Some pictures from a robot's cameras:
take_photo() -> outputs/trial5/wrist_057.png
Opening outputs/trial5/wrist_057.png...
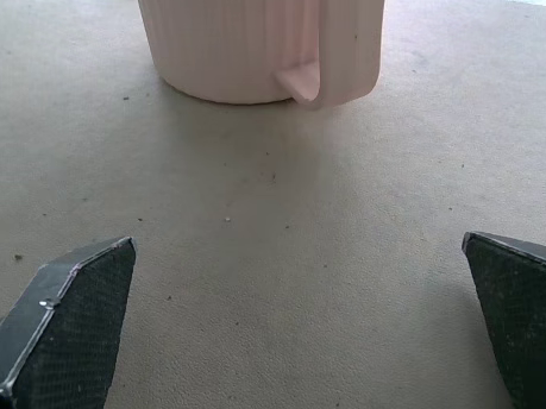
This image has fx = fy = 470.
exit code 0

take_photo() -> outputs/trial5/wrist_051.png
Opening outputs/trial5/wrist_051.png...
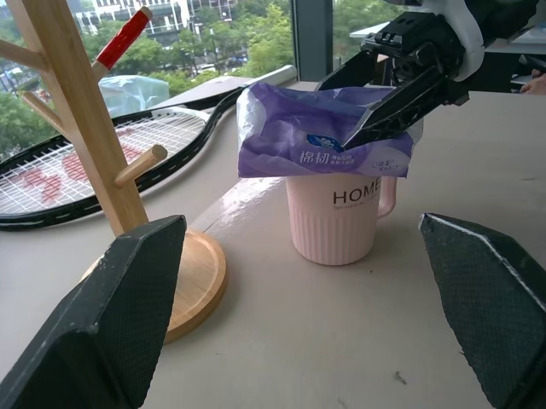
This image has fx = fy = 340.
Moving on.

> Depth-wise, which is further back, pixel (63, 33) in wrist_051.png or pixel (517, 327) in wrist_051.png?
pixel (63, 33) in wrist_051.png
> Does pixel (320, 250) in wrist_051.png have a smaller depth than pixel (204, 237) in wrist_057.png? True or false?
False.
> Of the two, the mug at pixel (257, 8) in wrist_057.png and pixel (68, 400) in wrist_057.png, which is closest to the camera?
pixel (68, 400) in wrist_057.png
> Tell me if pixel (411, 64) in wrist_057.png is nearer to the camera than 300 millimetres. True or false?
True.
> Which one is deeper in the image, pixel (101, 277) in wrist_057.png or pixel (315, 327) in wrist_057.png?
pixel (315, 327) in wrist_057.png
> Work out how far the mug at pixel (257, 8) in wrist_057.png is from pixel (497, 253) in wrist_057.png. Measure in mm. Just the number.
92
